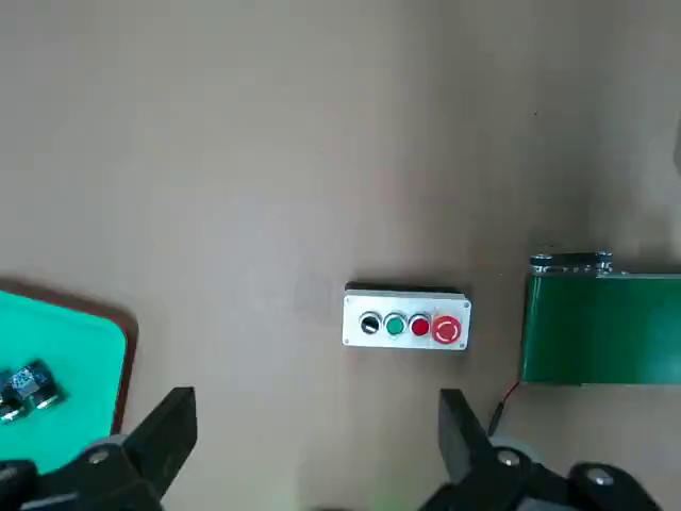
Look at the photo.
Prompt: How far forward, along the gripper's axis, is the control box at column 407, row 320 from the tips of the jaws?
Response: roughly 39.1 cm

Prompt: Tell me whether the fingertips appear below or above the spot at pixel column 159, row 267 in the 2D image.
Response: below

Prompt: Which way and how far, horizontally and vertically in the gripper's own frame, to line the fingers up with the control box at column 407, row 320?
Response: 8.8 cm to the right; 7.9 cm down

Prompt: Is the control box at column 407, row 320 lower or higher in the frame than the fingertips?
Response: higher

